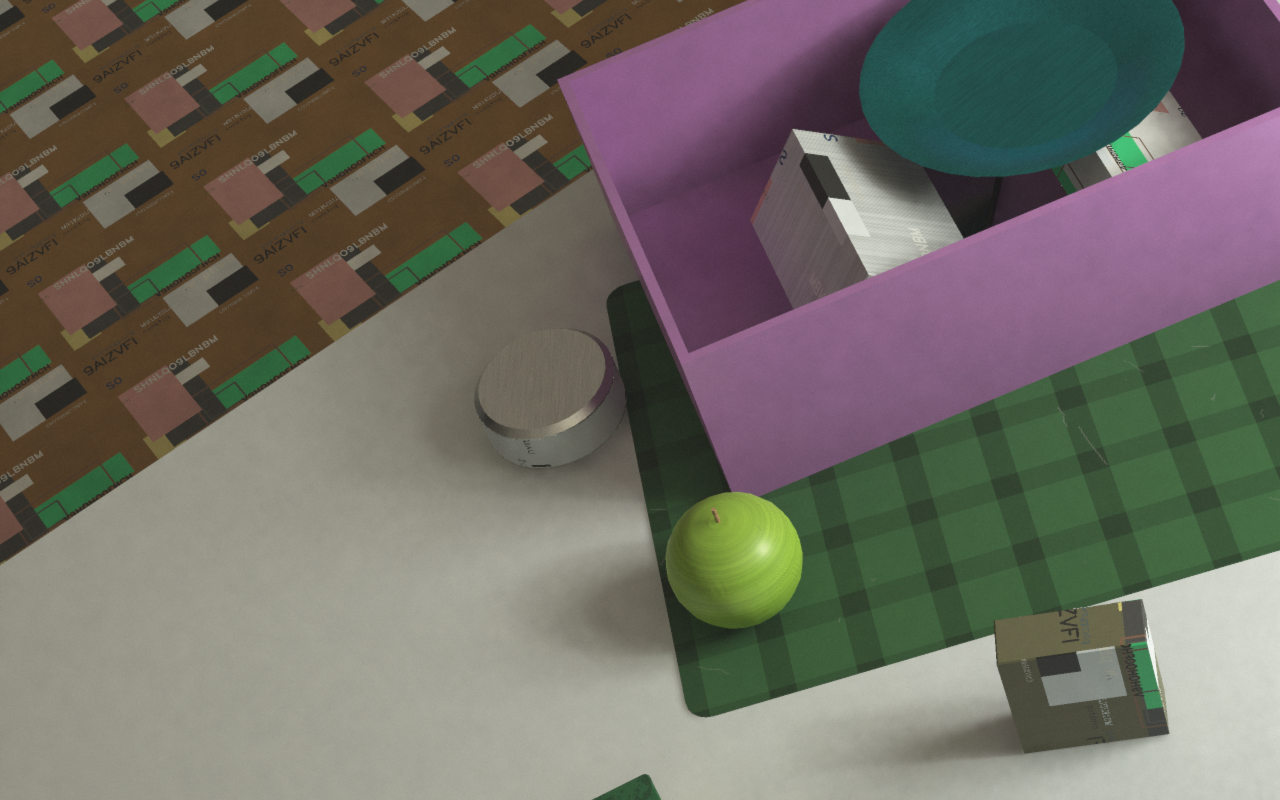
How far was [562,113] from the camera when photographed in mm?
2917

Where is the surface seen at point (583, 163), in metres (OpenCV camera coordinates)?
(-0.056, -0.235, 2.858)

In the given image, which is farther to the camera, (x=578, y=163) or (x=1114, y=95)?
(x=578, y=163)

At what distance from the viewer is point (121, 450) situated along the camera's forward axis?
9.084 ft

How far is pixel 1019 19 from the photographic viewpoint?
5.514 feet

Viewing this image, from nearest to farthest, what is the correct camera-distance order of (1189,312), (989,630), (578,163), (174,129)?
(989,630), (1189,312), (578,163), (174,129)

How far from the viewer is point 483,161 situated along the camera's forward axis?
2902mm

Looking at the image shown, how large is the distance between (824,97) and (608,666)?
16.12 inches

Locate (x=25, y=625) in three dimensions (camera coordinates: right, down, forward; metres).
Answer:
(-0.363, 0.133, 1.701)

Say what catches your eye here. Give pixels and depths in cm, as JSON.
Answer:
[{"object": "box", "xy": [1081, 676], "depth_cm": 139.8}]

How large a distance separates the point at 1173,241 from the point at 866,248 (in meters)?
0.167

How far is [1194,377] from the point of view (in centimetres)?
157.8

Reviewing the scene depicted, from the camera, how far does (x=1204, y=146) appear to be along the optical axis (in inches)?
59.94

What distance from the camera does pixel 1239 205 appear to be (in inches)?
61.38

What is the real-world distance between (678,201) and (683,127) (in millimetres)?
53

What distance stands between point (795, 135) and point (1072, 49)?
0.552 ft

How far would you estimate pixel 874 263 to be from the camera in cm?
156.2

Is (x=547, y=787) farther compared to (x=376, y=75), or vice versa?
(x=376, y=75)
